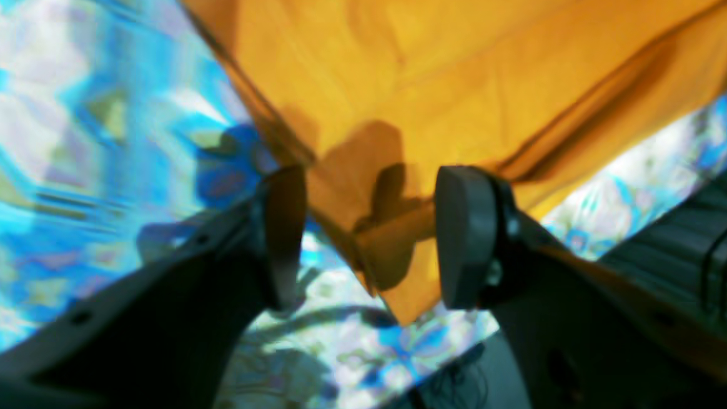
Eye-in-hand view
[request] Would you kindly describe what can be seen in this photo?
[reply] A piece of orange fabric lies with some folds on a blue and white patterned covering. Two gripper fingers reach in from the bottom of the view, on either side of a corner of the fabric. A dark area is visible towards the lower right.
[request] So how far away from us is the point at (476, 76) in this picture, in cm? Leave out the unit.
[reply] 15
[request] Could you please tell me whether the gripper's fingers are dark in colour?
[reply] Yes, they are.
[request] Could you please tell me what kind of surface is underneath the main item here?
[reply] A blue and white patterned cloth.
